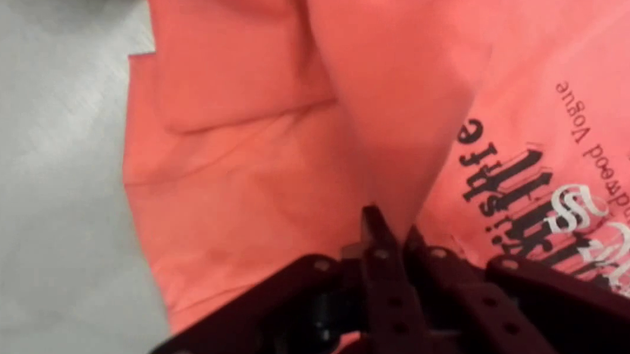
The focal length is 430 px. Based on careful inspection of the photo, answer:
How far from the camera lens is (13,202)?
0.246 m

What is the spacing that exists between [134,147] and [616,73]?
23.0cm

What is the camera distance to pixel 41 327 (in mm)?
268

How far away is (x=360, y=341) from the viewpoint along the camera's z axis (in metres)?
0.095

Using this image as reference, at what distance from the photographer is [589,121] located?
20.4 cm

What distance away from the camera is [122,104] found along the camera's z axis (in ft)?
0.741

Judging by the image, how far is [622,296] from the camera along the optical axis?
108 millimetres

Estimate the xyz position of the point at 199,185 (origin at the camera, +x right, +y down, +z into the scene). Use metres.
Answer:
(-0.060, 0.004, 0.221)

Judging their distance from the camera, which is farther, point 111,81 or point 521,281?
point 111,81

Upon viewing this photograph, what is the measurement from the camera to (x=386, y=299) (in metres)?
0.099

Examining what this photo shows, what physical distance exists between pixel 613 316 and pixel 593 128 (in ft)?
0.438

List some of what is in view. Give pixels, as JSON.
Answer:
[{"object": "sweatshirt", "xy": [413, 113]}]

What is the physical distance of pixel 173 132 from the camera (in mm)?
211

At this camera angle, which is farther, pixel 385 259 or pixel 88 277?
pixel 88 277

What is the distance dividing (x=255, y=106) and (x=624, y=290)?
0.693 feet

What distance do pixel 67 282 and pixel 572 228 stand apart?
28.5 cm

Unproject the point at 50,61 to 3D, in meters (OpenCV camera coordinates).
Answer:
(-0.139, -0.061, 0.223)

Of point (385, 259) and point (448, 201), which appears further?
point (448, 201)
